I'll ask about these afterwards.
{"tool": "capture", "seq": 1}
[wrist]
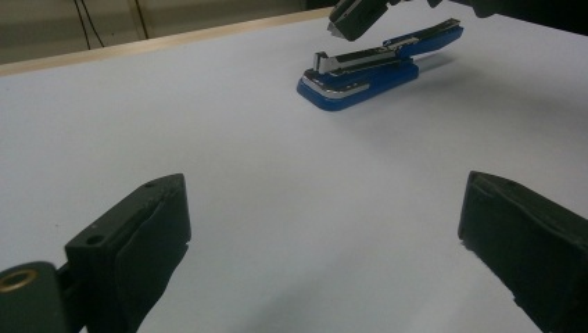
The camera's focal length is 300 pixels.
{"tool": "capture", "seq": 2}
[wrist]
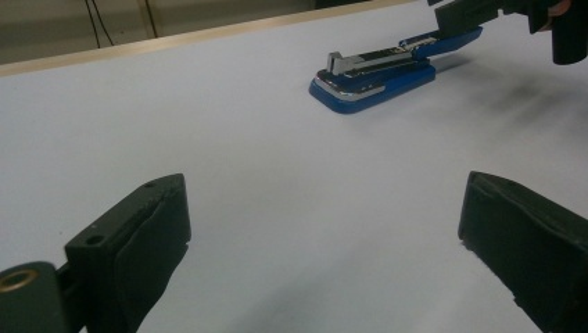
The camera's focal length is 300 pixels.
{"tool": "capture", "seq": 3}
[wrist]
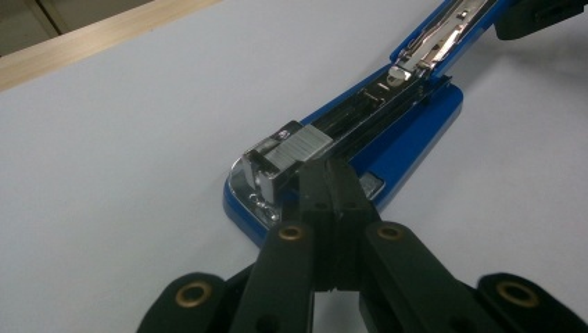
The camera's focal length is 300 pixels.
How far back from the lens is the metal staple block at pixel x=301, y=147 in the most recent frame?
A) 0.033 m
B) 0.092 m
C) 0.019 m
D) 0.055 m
B
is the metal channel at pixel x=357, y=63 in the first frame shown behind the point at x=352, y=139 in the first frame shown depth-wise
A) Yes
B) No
A
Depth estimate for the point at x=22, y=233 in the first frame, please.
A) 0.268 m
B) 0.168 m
B
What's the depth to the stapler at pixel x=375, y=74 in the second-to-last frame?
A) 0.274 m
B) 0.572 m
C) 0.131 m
A
